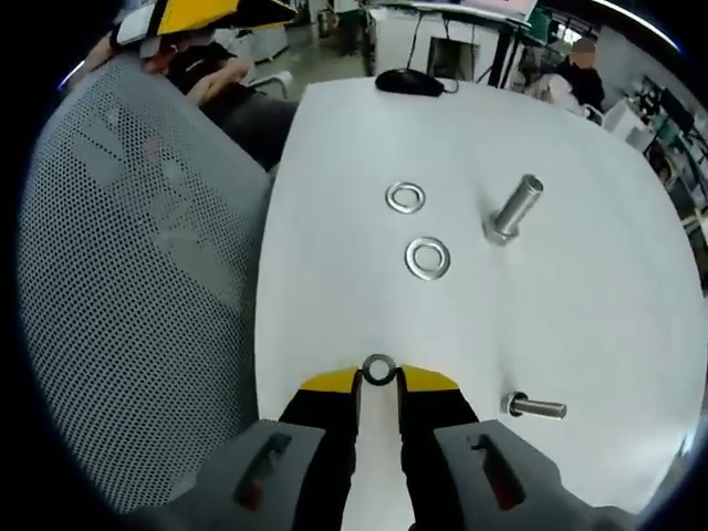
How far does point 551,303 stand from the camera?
0.160 m

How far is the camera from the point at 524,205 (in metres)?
0.142

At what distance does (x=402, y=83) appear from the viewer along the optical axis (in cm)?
28.8

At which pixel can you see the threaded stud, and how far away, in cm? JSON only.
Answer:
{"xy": [513, 208], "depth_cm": 15.1}

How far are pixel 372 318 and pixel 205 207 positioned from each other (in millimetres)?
161

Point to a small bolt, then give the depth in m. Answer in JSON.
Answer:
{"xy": [537, 408], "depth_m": 0.097}

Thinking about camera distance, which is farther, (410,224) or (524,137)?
(524,137)

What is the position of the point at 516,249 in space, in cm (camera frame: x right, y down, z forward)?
(13.4, -1.3, 18.3)

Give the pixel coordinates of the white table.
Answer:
[620,277]

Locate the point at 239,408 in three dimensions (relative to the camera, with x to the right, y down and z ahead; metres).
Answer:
(-0.110, 0.123, 0.147)

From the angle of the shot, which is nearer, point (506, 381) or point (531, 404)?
point (531, 404)

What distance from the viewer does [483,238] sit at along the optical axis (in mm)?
189

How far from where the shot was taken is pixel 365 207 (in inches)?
8.14

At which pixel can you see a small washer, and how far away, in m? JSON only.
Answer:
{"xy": [378, 370], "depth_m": 0.148}

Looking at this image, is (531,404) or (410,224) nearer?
(531,404)

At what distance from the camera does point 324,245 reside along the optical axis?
0.193 meters

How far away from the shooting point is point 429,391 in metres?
0.082

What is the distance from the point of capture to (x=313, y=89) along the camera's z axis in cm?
33.1

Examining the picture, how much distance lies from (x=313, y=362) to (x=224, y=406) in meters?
0.089

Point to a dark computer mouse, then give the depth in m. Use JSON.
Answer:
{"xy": [409, 81], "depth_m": 0.284}

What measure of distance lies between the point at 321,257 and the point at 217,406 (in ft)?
0.504

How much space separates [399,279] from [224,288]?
145mm
